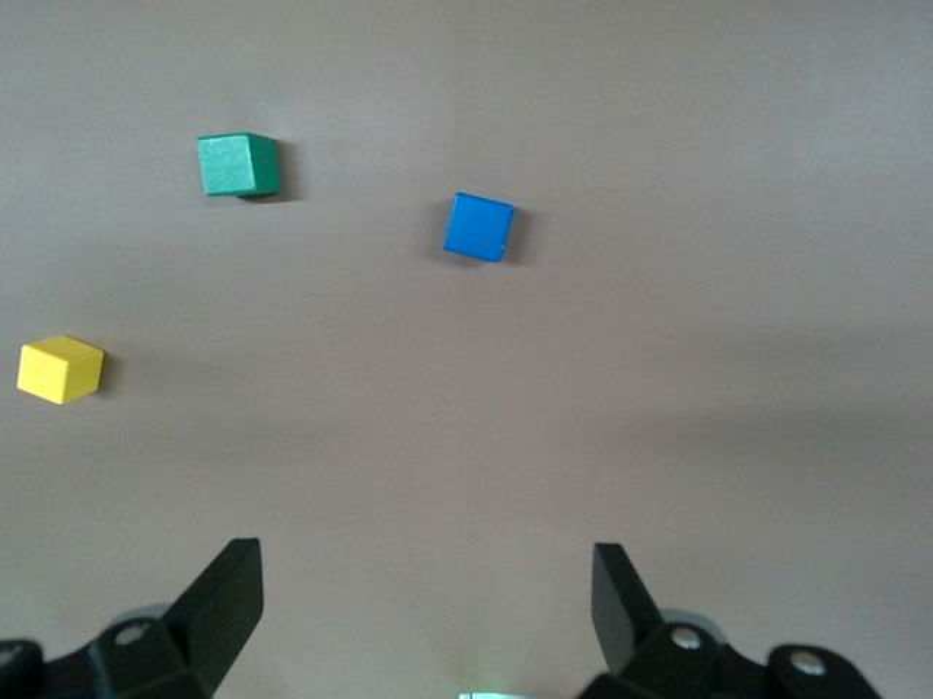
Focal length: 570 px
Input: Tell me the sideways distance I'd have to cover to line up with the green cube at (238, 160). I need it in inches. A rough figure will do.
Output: left: 7 inches
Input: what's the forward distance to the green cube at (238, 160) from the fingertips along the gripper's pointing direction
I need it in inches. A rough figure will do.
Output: 14 inches
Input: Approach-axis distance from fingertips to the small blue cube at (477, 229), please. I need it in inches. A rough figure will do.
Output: 13 inches
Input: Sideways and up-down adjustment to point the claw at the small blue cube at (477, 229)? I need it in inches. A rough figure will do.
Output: right: 1 inch and up: 5 inches
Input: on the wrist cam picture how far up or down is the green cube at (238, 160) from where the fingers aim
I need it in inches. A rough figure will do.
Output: up: 7 inches
